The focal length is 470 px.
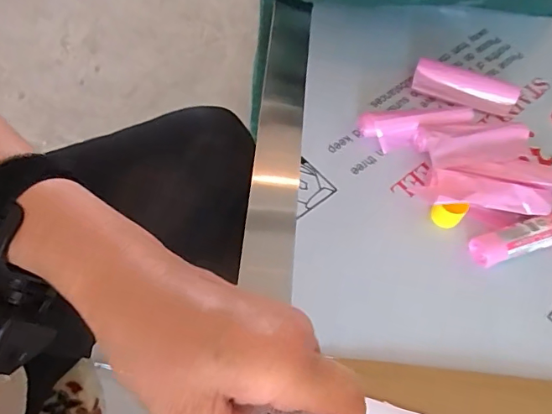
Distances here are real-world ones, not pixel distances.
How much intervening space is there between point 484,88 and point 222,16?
0.95m

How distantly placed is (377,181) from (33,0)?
136.9cm

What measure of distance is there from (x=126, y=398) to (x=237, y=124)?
1.719 feet

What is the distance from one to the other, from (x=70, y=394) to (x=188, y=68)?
37.90 inches

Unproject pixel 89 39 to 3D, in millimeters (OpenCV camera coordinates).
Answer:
(-501, -449, 1284)

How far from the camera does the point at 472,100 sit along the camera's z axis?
0.57 meters

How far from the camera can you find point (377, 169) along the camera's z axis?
1.700 feet

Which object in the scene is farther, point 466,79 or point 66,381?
point 466,79

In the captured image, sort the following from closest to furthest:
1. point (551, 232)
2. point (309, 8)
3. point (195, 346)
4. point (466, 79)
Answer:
point (195, 346)
point (551, 232)
point (466, 79)
point (309, 8)

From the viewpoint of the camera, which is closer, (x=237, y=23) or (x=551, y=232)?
(x=551, y=232)

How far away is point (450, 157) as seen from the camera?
50.4 centimetres

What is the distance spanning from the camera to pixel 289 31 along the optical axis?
27.50 inches

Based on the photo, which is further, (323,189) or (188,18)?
(188,18)

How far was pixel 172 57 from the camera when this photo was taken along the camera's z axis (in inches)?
48.90

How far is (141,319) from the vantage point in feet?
0.58

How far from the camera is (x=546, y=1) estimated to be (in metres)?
0.62

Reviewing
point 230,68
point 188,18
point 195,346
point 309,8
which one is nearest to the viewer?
point 195,346

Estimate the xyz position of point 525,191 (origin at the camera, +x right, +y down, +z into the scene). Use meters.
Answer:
(0.249, -0.015, 0.483)

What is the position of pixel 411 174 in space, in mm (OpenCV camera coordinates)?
(146, -35, 519)

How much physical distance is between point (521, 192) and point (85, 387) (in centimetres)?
45.0

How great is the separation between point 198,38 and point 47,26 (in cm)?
47.4

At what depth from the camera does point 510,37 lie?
654mm

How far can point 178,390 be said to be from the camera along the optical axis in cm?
16.9
